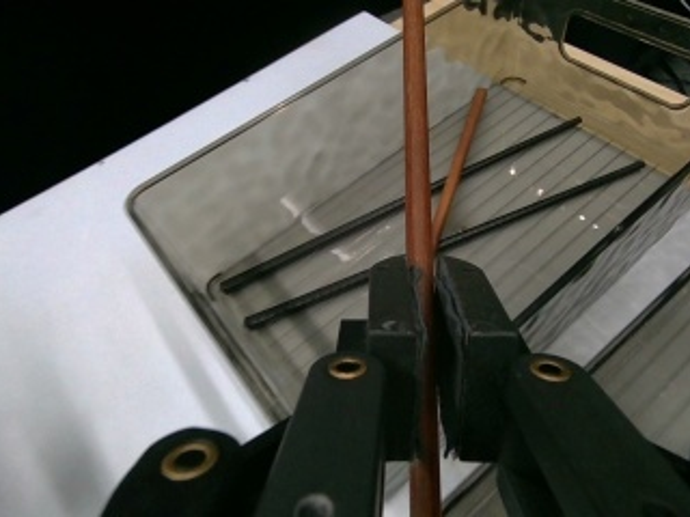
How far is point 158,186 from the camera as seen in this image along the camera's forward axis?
215mm

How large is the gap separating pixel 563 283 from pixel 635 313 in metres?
0.096

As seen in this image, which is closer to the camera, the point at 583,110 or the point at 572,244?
the point at 572,244

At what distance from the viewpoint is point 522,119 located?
298 mm

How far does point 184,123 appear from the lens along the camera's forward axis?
0.363 meters

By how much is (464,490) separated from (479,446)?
12.8 cm

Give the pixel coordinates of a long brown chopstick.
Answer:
(415, 130)

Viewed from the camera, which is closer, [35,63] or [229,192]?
[229,192]

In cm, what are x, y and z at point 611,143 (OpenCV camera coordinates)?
(16.2, -7.0, 27.4)

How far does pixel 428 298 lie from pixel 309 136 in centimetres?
18.0

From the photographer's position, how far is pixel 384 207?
271 mm

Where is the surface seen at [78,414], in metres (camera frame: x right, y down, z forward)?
(-0.132, 0.078, 0.242)

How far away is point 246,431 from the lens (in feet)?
0.722

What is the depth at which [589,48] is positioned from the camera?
0.883 ft

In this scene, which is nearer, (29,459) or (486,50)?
(29,459)

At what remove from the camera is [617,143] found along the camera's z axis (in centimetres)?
27.3

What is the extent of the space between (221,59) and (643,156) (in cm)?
36.6

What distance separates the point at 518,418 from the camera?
2.48 inches
